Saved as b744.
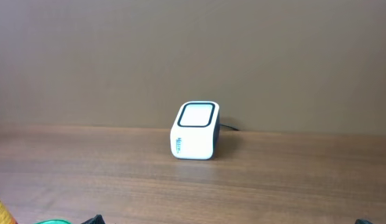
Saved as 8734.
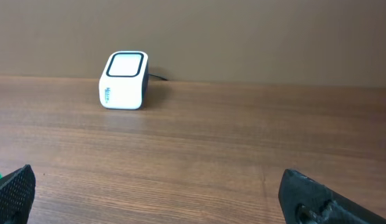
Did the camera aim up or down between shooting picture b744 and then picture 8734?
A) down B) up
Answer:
A
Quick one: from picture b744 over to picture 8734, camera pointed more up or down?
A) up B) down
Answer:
B
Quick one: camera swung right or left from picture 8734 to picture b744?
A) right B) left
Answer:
B
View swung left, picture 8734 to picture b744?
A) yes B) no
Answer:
A
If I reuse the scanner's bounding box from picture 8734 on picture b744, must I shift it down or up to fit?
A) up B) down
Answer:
B
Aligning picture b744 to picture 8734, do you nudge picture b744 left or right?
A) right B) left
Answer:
B
